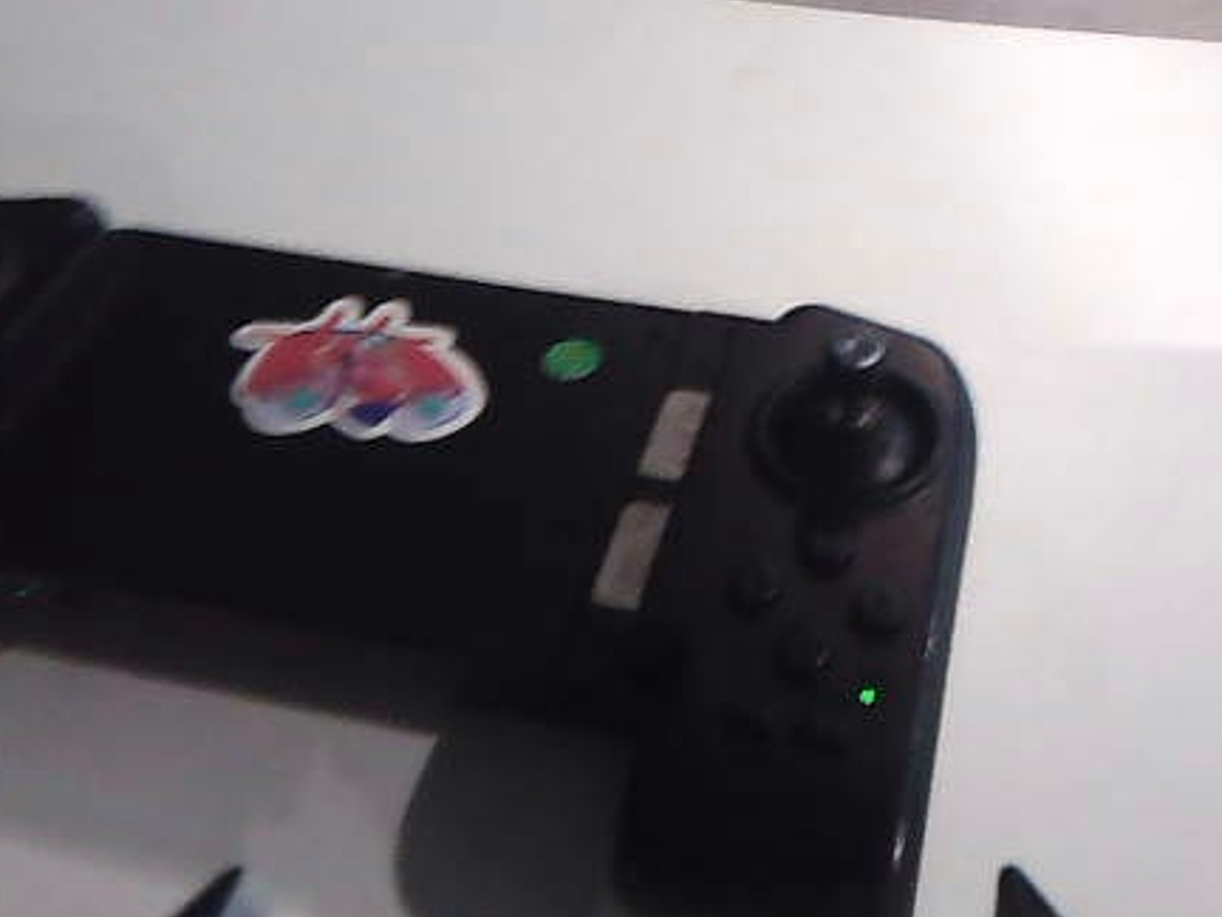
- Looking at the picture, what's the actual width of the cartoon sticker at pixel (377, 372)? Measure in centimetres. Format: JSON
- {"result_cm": 4.2}
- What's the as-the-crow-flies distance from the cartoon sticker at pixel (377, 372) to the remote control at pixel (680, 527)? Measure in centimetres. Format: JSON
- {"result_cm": 7.0}
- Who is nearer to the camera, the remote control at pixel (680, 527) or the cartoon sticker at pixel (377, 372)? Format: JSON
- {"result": "remote control"}
